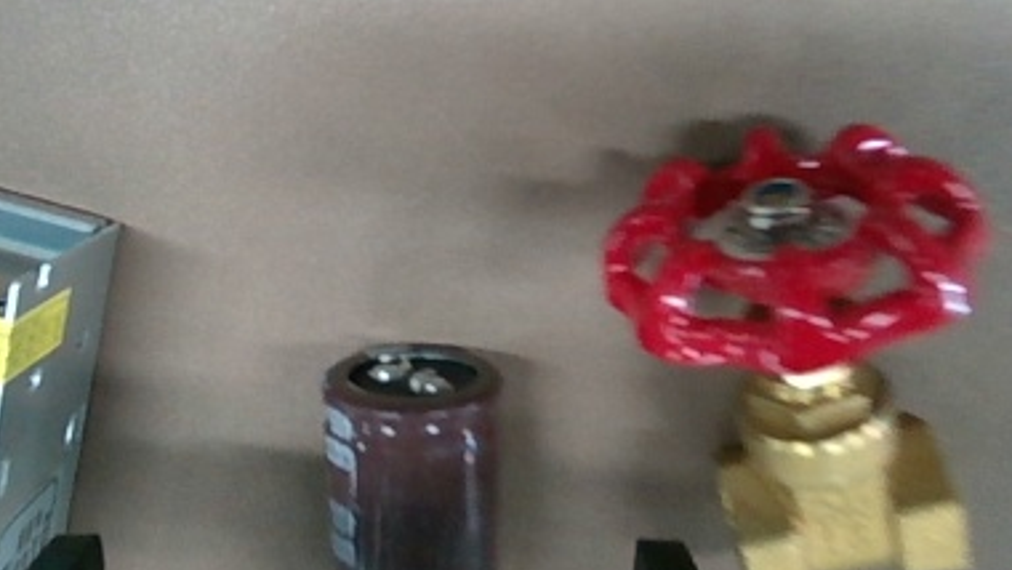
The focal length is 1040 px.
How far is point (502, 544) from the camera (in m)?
0.192
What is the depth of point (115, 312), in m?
0.191
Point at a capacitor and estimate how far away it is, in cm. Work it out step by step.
Pixel: (414, 446)
Opposite edges: (334, 547), (496, 547)
Span in pixels = 496 − 334 = 162 px
Real span ≈ 2.8 cm
Distance = focal length × real span ÷ span in pixels = 1040 × 2.8 ÷ 162 = 18.0 cm
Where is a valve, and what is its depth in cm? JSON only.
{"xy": [781, 265], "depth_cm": 13.5}
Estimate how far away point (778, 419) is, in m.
0.158
